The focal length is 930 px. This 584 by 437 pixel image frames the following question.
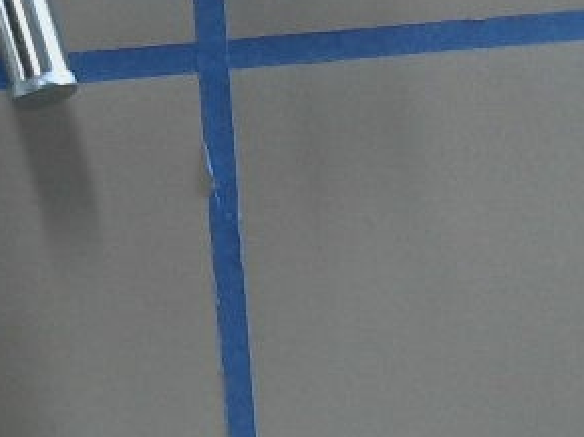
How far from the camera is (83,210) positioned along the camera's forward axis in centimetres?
30.8

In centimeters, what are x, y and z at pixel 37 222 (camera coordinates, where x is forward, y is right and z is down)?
(30.5, -8.5, 0.1)

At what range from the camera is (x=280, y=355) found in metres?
0.32

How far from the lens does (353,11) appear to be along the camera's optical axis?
322 mm

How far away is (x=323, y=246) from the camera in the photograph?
0.32 m

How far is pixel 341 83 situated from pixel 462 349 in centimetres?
9.9

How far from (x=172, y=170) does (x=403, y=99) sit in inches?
3.19

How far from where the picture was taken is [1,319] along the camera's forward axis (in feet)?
0.99

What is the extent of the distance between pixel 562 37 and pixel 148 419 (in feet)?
0.62

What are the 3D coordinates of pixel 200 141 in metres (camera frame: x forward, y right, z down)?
(0.314, -0.031, -0.026)

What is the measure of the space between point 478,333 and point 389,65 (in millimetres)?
95

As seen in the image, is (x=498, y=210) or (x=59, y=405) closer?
(x=59, y=405)

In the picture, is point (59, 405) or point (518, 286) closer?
point (59, 405)

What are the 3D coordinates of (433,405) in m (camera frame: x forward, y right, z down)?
(0.323, 0.048, 0.064)

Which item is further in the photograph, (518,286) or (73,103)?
(518,286)

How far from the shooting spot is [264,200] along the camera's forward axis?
317 millimetres

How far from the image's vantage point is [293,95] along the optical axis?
31.8 cm

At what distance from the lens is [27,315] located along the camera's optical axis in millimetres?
304

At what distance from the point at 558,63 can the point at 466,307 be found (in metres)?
0.09

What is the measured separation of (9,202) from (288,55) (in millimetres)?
106

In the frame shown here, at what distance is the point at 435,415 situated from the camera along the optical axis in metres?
0.32
